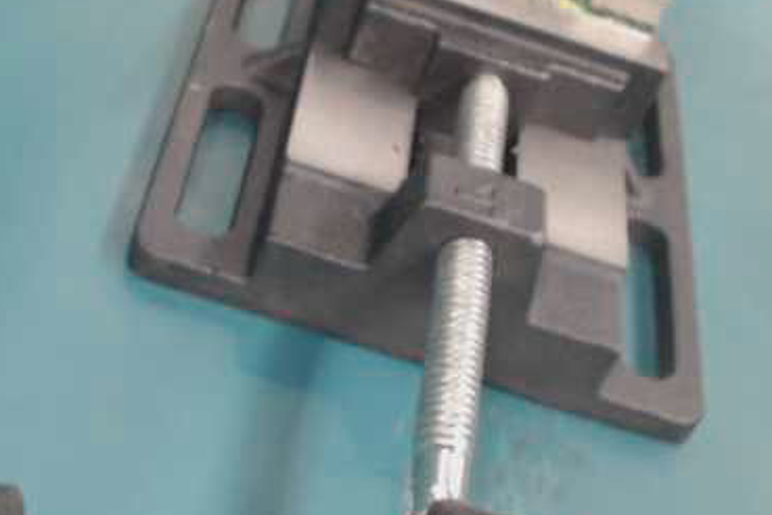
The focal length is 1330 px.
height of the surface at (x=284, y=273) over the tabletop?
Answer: 0.017 metres
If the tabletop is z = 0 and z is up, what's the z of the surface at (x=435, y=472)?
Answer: 0.042 metres
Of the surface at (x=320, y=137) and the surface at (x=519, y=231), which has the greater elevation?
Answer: the surface at (x=519, y=231)
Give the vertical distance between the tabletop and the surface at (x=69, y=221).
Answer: 0.000 metres
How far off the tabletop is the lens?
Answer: 0.250 metres
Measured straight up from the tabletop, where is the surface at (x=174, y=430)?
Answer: 0.000 metres
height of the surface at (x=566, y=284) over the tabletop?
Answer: 0.026 metres
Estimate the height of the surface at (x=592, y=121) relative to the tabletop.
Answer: 0.034 metres
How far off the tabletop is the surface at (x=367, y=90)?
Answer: 0.027 metres
